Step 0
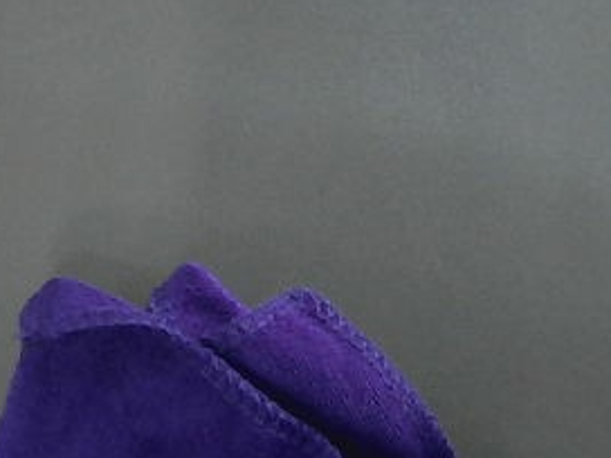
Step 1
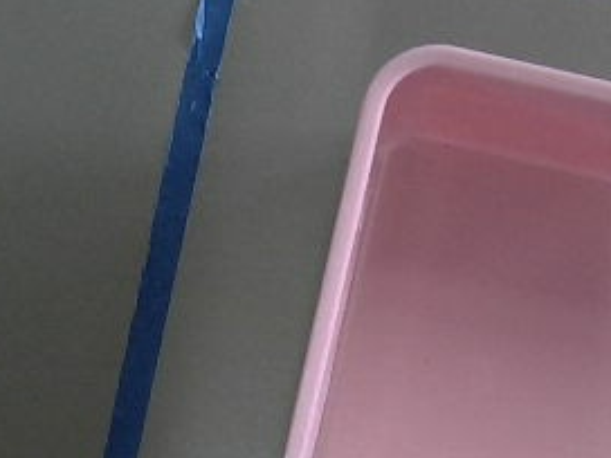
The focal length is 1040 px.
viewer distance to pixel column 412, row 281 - 12.0 in
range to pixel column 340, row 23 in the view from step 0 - 11.9 in
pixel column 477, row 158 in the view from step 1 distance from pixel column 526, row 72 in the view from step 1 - 4.0 in
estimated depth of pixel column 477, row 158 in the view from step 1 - 11.9 in
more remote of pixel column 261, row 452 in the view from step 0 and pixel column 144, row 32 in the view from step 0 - pixel column 144, row 32 in the view from step 0
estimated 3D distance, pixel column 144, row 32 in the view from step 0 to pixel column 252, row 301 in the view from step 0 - 3.4 in
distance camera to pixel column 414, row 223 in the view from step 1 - 12.0 in
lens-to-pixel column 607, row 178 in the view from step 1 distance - 11.9 in
